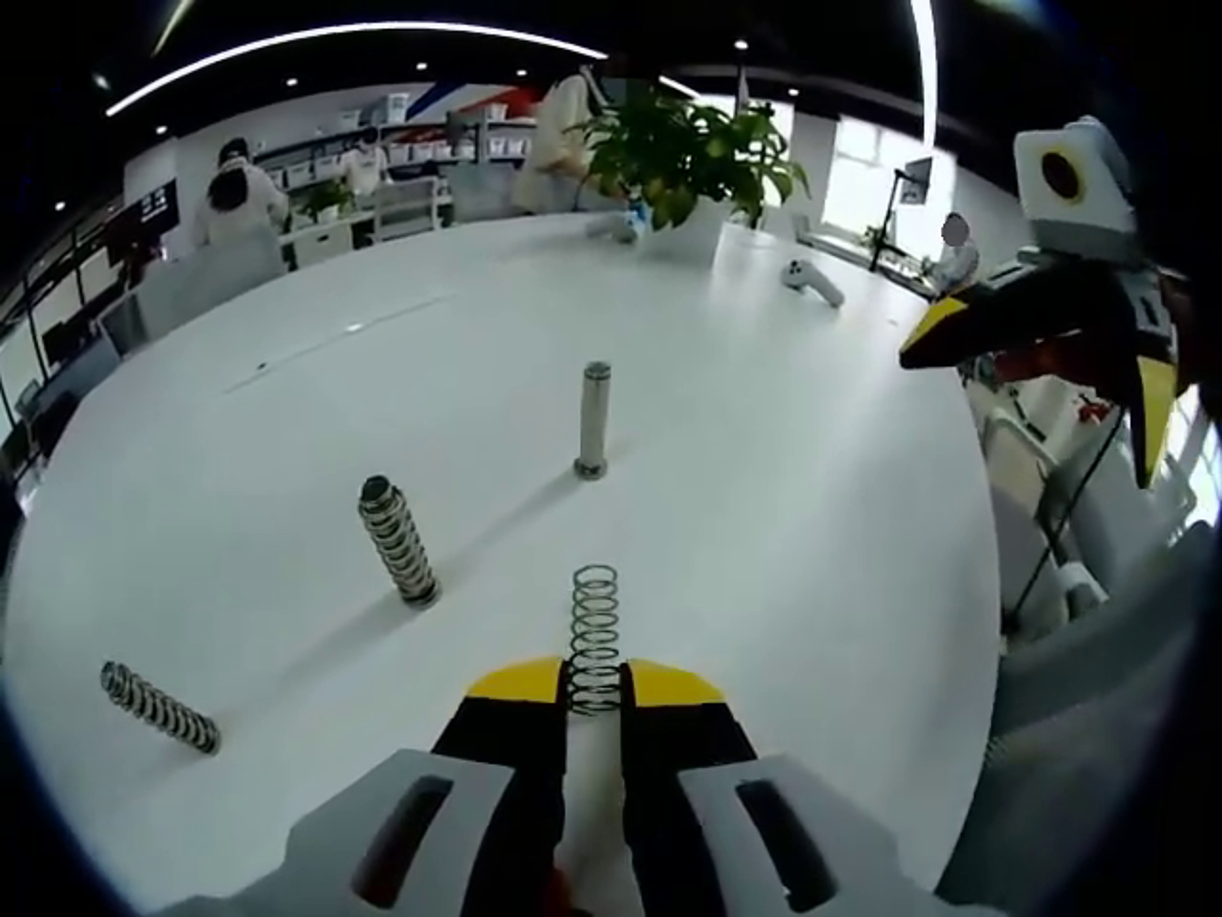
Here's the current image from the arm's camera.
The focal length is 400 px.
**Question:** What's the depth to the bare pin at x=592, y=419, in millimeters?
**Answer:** 181 mm.

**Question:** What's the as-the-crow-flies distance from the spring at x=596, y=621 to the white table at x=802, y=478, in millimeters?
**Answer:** 149 mm.

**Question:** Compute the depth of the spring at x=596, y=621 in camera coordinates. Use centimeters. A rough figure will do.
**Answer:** 14 cm.

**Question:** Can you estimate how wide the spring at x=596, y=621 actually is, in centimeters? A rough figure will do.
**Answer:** 2 cm.

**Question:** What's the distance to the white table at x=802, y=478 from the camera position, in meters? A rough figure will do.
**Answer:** 0.22 m.

